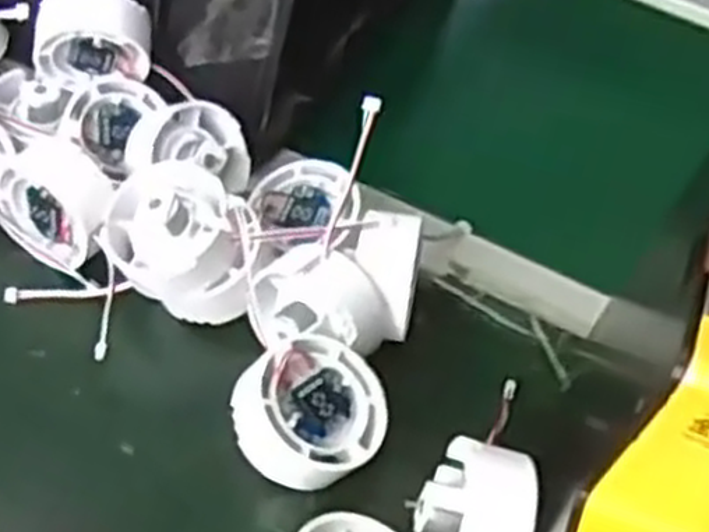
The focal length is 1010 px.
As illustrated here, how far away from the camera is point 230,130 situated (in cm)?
47.6

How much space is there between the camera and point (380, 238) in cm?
42.2

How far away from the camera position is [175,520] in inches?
14.58

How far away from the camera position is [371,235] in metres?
0.42

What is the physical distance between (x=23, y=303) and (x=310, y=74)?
0.20m

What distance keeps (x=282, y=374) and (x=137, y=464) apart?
68 mm

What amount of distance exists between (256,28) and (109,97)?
0.07 metres

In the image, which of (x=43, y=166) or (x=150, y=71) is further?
(x=150, y=71)

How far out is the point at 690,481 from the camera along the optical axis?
32.7 cm

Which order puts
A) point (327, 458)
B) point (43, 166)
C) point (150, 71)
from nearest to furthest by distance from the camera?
point (327, 458), point (43, 166), point (150, 71)

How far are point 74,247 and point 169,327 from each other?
55 millimetres

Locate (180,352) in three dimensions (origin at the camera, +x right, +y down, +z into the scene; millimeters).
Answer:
(-76, 38, 433)

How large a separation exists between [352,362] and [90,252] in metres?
0.12

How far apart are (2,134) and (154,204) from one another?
0.338ft

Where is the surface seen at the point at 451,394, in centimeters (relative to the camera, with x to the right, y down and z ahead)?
(3.9, 5.5, 44.1)

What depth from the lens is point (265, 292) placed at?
0.42 metres

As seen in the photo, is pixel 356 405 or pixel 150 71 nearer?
pixel 356 405

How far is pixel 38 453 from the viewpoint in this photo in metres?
0.38

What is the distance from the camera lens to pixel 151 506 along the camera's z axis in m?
0.37

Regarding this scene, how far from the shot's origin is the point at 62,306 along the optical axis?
430 mm

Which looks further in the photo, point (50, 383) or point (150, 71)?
point (150, 71)

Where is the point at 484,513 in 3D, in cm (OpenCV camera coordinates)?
(4.4, 8.5, 35.9)

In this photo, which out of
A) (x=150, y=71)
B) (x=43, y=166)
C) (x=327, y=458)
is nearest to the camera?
(x=327, y=458)
